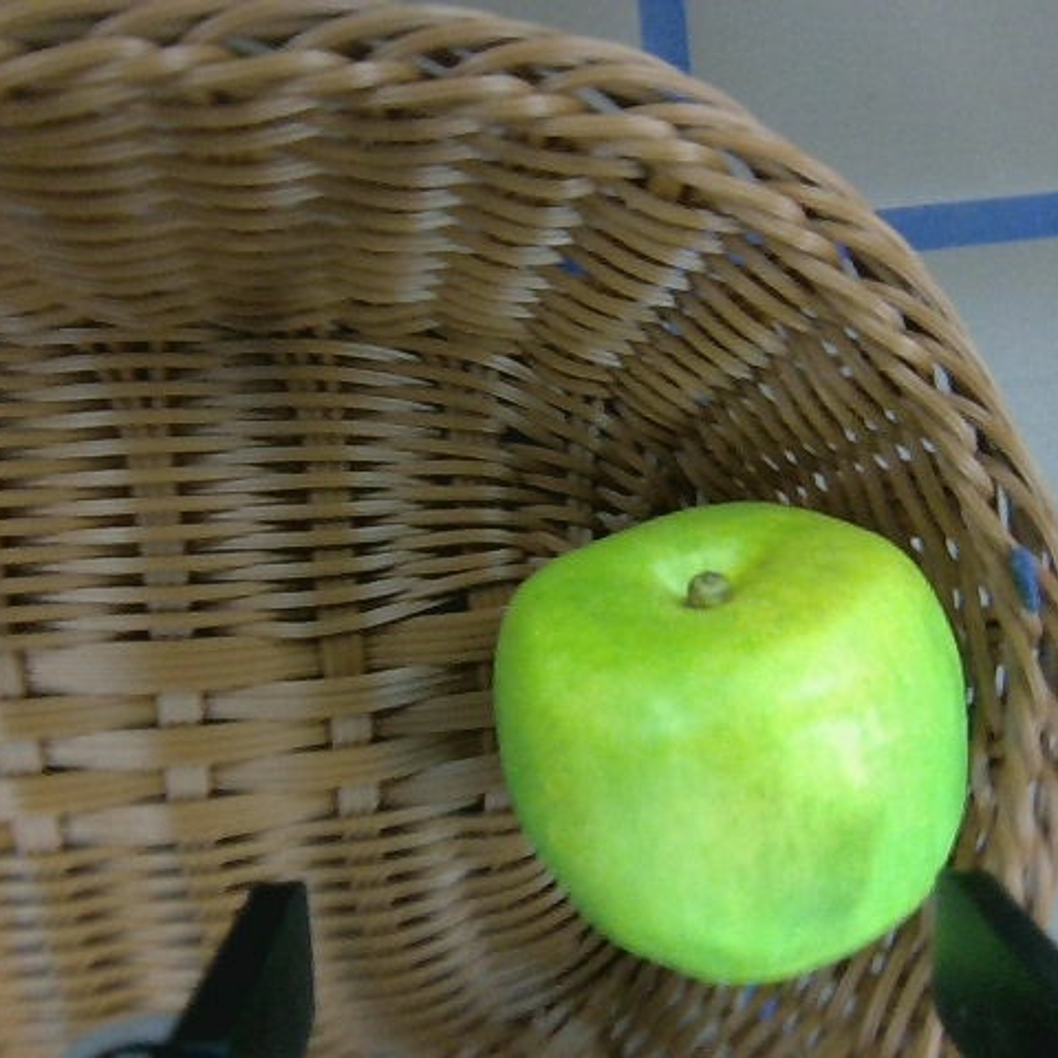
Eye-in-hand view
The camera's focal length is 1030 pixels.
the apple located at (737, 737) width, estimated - 7.6 cm
